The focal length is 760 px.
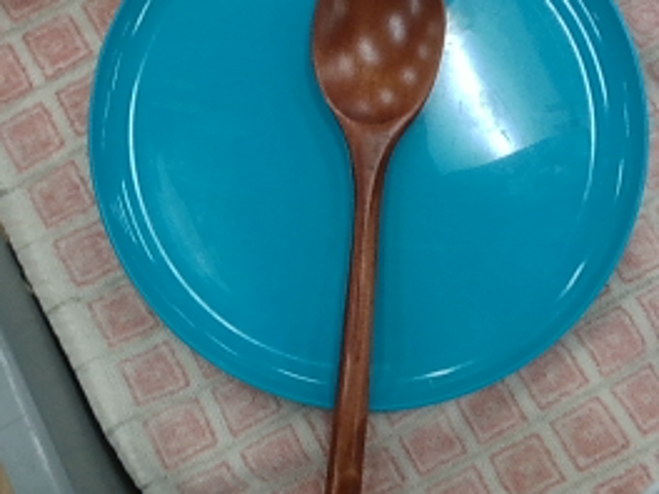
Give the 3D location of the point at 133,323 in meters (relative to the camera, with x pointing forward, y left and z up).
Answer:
(0.250, 0.064, -0.025)

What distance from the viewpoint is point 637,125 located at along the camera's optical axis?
0.792ft

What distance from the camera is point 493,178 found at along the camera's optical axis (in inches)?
9.72

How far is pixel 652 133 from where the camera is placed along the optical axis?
0.251 m

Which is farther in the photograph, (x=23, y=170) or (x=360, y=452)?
(x=23, y=170)

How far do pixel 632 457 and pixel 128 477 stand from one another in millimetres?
158

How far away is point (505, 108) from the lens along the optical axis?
0.249 metres

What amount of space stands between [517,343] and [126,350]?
0.125m

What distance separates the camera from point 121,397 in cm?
24.4

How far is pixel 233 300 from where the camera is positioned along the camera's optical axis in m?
0.243

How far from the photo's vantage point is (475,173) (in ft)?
0.811

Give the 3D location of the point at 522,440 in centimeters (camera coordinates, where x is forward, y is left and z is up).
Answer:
(24.1, -6.1, -6.1)

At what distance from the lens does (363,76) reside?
0.770ft

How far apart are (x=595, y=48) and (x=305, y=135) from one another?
97mm

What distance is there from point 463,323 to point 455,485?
0.166ft

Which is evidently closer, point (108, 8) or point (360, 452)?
point (360, 452)

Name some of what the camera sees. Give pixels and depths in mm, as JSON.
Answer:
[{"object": "plate", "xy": [225, 185], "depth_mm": 248}, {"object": "spoon", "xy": [370, 160], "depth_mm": 240}]
